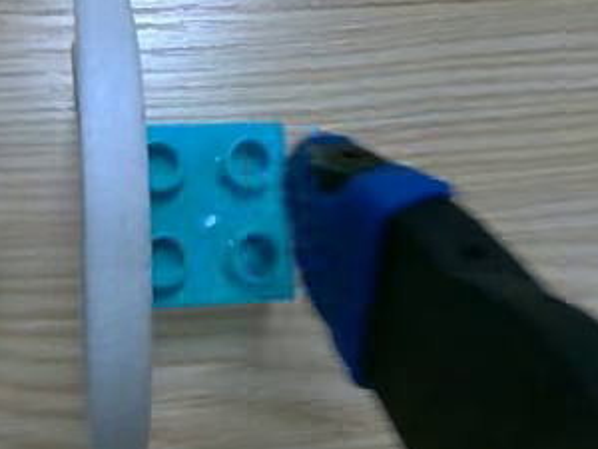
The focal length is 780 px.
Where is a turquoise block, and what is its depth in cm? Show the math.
Location: (220, 228)
Opposite edges: (216, 125), (224, 305)
Size in pixels = √((224 − 216)² + (305 − 125)²) = 180 px
Actual size ≈ 3.2 cm
Distance from the camera = focal length × actual size / size in pixels = 780 × 3.2 / 180 = 13.9 cm
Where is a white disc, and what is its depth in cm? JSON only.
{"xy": [106, 52], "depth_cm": 9.0}
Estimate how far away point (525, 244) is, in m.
0.166
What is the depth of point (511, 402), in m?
0.083
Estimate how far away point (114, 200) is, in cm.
8.6
